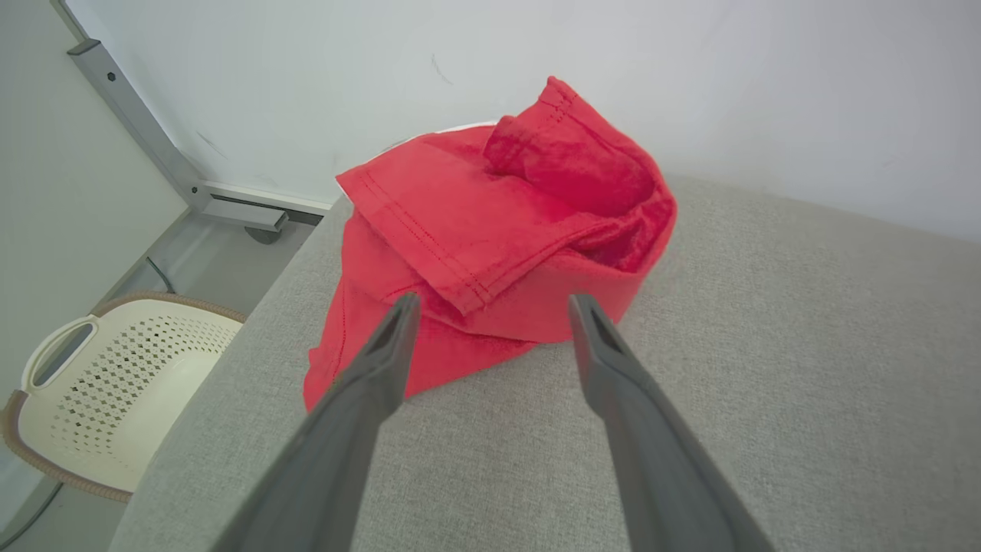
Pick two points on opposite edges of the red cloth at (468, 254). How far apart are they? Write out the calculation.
Physical size ≈ 13.8 cm
Edge pixels: (416, 138), (514, 356)
Apparent size = √((514 - 416)² + (356 - 138)²) = 239 px
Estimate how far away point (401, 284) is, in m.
0.187
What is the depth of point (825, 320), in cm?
24.1
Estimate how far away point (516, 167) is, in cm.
18.6
